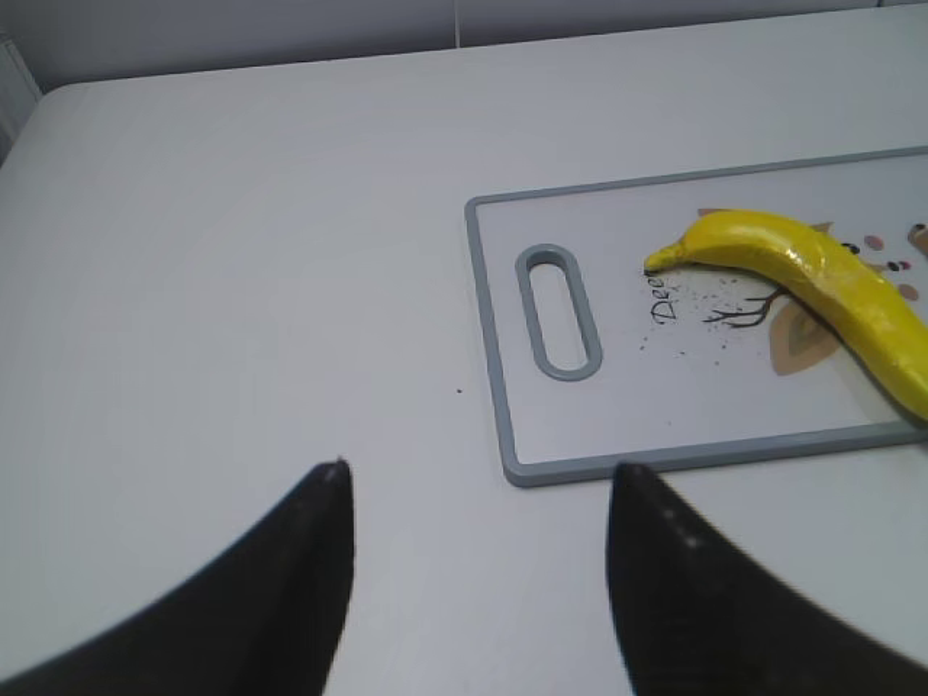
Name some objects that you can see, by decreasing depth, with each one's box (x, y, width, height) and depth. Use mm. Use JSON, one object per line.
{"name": "white cutting board", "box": [467, 151, 461, 335], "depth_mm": 403}
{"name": "yellow banana", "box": [645, 210, 283, 209], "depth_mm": 393}

